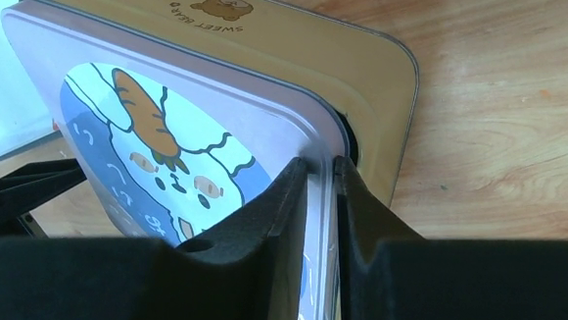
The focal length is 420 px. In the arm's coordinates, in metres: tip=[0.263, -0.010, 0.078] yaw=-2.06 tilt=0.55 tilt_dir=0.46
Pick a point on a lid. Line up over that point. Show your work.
Lid: at (185, 128)
Where the gripper would land: (390, 86)
Offset right in the image ≈ -0.062 m
Offset up in the image ≈ 0.000 m
Image right, in the arm's axes = (cos(yaw), sin(yaw)) = (cos(-2.06), sin(-2.06)) = (-0.470, -0.883)
Image up, in the arm's axes = (-sin(yaw), cos(yaw)) = (0.883, -0.470)
Move = offset right × image right + offset up × image up = -0.062 × (-0.470, -0.883) + 0.000 × (0.883, -0.470) = (0.029, 0.055) m
New position = tip + move = (0.263, -0.010) + (0.029, 0.055) = (0.292, 0.045) m
Length of the move = √(0.029² + 0.055²) = 0.062 m
Lined up to begin with (within 0.02 m)? 0.062 ≥ 0.02, so no
